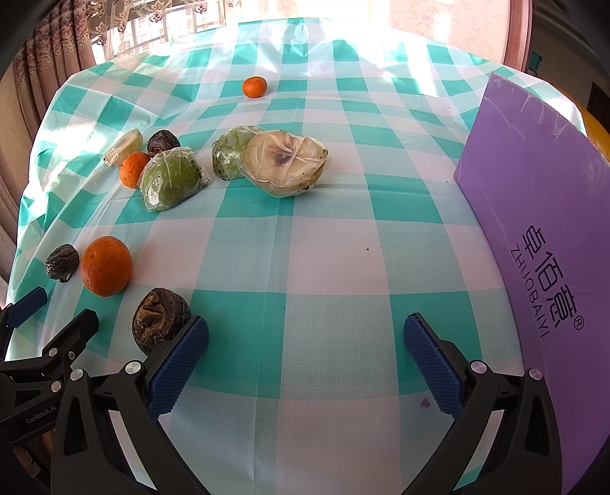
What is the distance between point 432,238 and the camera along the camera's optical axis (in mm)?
146

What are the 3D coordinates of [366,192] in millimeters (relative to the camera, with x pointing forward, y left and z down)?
(173, -46, -47)

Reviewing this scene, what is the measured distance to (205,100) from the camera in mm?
357

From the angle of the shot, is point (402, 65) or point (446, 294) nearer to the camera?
point (446, 294)

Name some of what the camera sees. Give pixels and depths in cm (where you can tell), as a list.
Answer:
- small mandarin [254,87]: 31.8 cm
- purple box [541,236]

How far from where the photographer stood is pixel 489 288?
4.79 inches

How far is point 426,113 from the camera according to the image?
1.018 ft

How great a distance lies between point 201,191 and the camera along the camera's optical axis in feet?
0.58

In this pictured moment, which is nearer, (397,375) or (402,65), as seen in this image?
(397,375)

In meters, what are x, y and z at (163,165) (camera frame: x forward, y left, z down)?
(0.149, 0.112, -0.068)

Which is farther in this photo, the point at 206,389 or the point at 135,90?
the point at 135,90

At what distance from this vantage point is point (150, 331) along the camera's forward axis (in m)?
0.09

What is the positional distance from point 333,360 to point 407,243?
0.288ft

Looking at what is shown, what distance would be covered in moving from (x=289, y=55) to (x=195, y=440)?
23.26 inches

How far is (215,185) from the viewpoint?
18.2 centimetres

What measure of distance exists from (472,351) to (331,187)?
0.15m

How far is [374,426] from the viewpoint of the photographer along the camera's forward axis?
82 millimetres

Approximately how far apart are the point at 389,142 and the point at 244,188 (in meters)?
0.17
